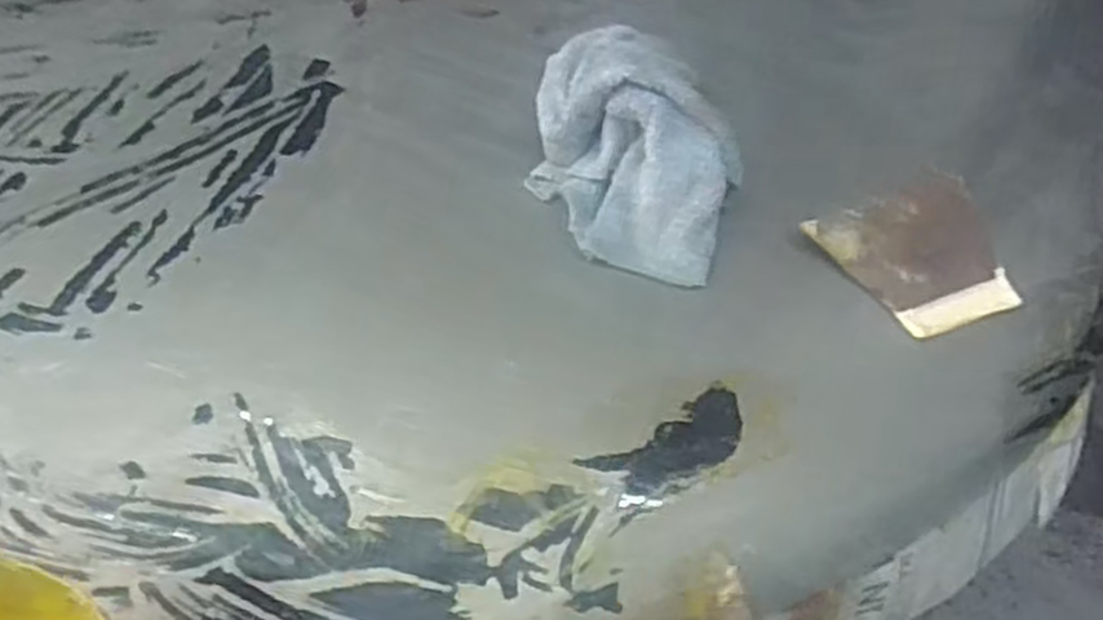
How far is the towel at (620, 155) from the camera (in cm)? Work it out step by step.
Edges: (661, 39), (588, 257)
Actual size ~ 15.1 cm
Size in the image = sqrt((661 - 588)**2 + (257 - 39)**2) = 230 px
Focal length ~ 970 px
Distance = focal length * actual size / size in the image = 970 * 15.1 / 230 = 63.7 cm
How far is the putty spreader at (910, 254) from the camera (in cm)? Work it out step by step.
Edges: (809, 238), (963, 181)
Actual size ~ 11.1 cm
Size in the image = sqrt((963 - 809)**2 + (238 - 181)**2) = 164 px
Distance = focal length * actual size / size in the image = 970 * 11.1 / 164 = 65.7 cm
